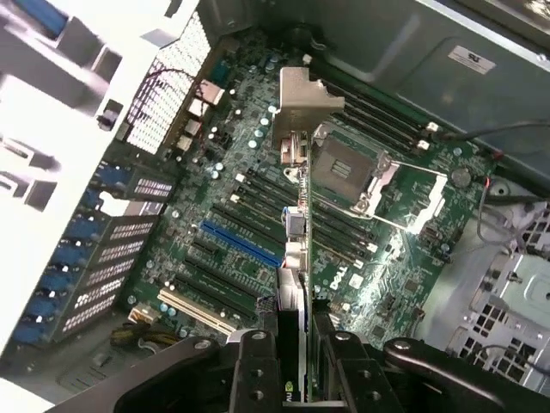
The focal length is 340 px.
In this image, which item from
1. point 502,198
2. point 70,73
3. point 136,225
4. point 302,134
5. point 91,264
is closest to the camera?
point 302,134

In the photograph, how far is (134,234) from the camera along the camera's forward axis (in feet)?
1.002

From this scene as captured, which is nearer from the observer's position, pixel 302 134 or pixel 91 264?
pixel 302 134

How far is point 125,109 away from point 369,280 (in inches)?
10.78

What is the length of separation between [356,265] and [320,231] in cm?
4.9

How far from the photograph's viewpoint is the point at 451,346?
36.7cm

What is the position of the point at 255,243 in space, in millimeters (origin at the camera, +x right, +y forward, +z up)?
(-19, 351, -34)

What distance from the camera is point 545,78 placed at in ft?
0.717

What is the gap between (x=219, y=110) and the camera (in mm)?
349

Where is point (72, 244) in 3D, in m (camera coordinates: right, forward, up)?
(-0.141, 0.234, -0.024)

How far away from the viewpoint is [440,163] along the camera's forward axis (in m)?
0.352

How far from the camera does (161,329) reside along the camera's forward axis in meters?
0.344

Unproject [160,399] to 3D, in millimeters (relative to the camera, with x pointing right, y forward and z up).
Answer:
(-29, 85, -48)

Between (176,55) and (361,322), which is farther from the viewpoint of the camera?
(361,322)

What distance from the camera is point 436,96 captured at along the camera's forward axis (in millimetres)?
313

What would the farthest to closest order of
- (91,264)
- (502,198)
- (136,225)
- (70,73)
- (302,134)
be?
(502,198)
(70,73)
(136,225)
(91,264)
(302,134)

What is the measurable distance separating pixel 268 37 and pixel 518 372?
392 millimetres

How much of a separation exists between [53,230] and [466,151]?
374 mm

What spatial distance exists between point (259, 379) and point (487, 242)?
1.094 ft

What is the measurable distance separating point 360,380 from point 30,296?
0.208 meters

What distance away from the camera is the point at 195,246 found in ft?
1.128

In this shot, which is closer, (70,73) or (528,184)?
(70,73)

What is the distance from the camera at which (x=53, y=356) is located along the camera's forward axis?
0.245 meters
